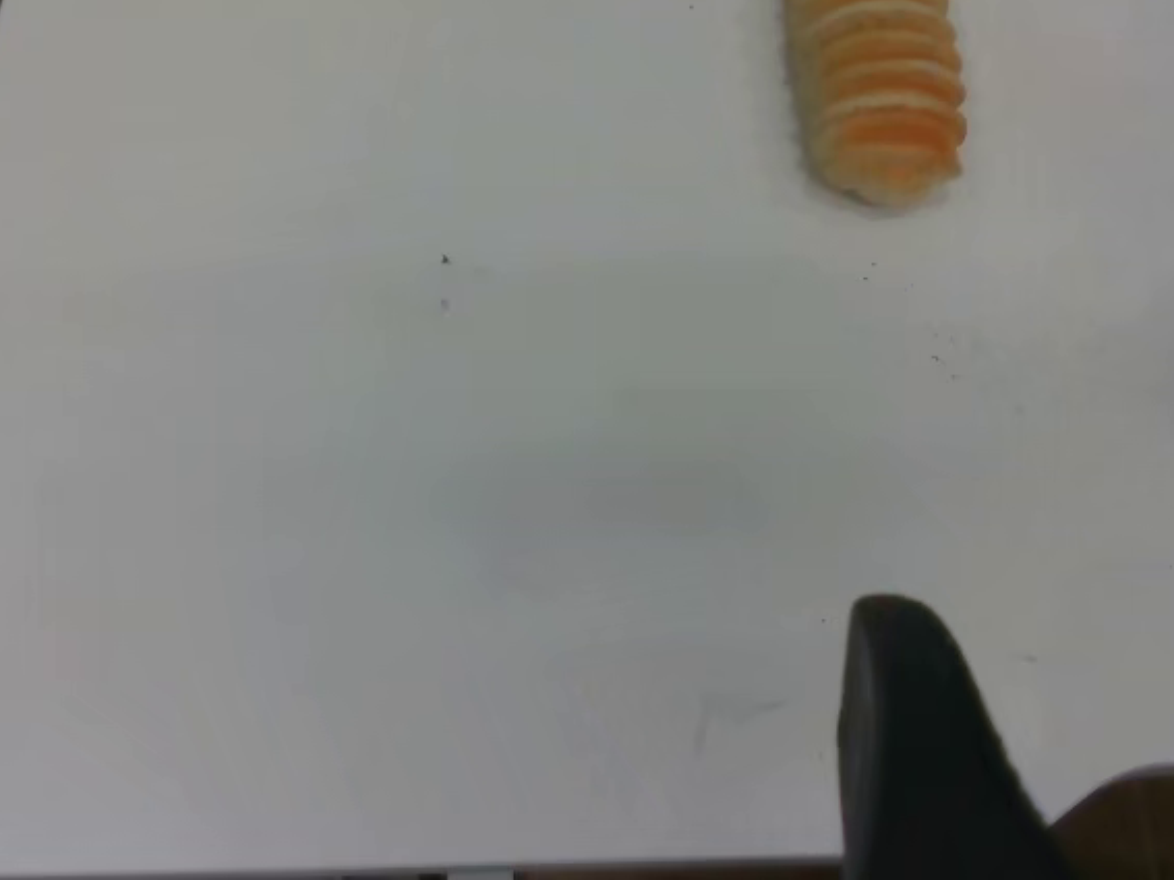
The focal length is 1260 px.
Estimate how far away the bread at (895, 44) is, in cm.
49.5
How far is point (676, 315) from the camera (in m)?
0.489
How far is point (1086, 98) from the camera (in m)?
0.523
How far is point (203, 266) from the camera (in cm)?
51.3
